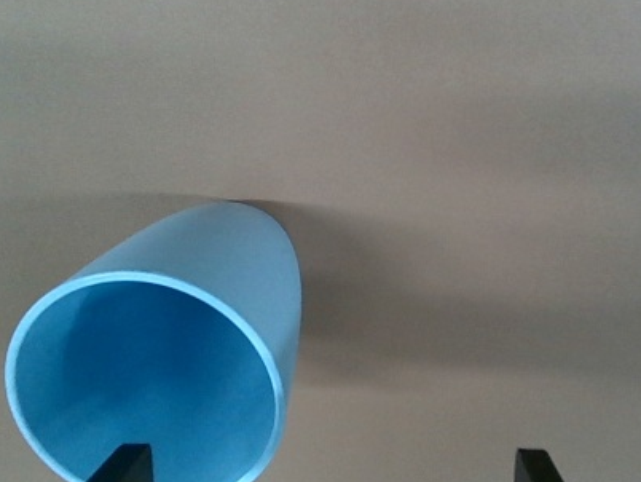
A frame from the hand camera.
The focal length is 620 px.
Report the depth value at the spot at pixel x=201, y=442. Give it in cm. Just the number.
21.0
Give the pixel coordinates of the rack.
no rack visible
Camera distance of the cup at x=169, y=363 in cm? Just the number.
24.1
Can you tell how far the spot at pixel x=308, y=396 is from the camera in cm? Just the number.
29.1
